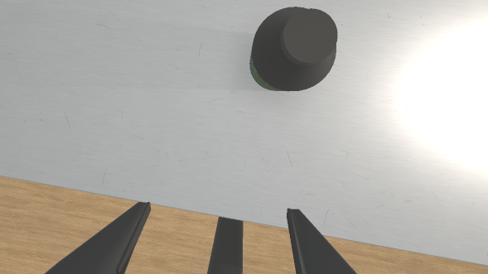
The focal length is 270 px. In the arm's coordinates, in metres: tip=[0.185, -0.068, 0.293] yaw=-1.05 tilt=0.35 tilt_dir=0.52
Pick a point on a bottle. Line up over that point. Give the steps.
Bottle: at (298, 45)
Spot straight below the gripper: (234, 134)
Error right in the picture ≈ 0.039 m
Error up in the picture ≈ 0.079 m
Picture right, in the arm's axes = (cos(yaw), sin(yaw)) = (cos(-1.05), sin(-1.05)) = (0.498, -0.867)
Picture up, in the arm's axes = (-sin(yaw), cos(yaw)) = (0.867, 0.498)
Move = error right × picture right + error up × picture up = 0.039 × (0.498, -0.867) + 0.079 × (0.867, 0.498) = (0.088, 0.006) m
Goal = tip + move = (0.185, -0.068) + (0.088, 0.006) = (0.273, -0.062) m
Length of the move = √(0.088² + 0.006²) = 0.088 m
Lined up before moving (within 0.02 m)? 0.088 ≥ 0.02, so no
